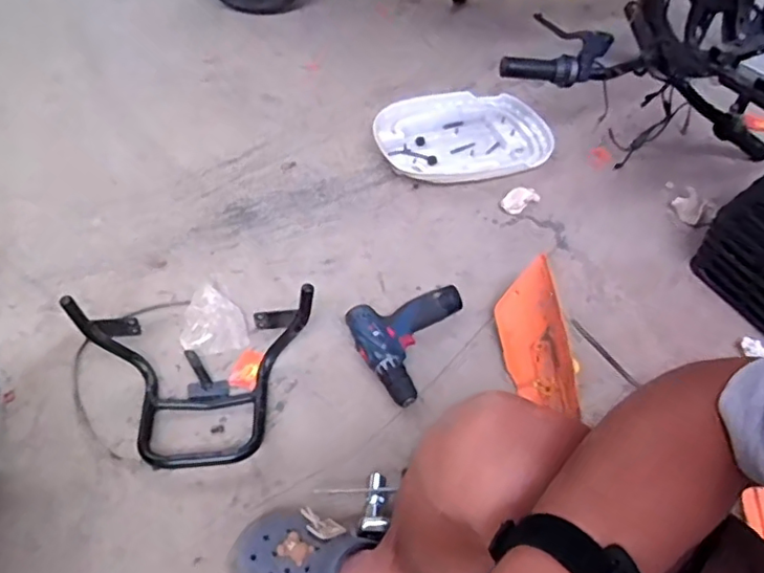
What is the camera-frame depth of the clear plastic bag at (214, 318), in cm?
103.6
